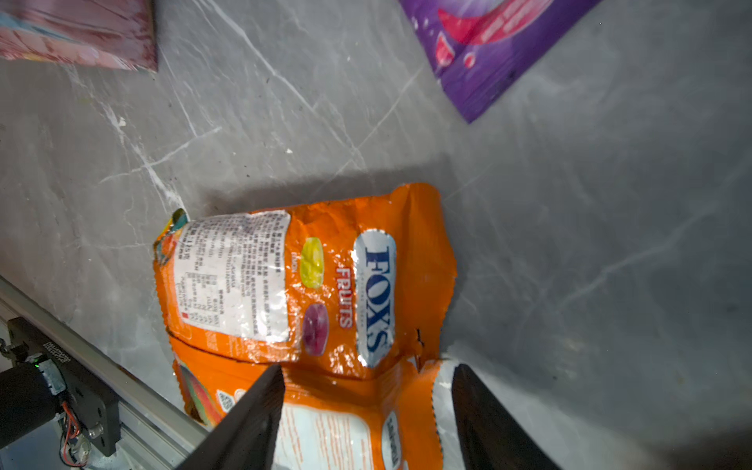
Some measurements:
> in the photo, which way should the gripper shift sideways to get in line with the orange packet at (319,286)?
left
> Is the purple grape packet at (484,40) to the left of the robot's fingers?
no
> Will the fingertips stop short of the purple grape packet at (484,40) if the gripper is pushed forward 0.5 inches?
yes
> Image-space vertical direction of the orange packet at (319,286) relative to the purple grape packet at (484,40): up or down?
down
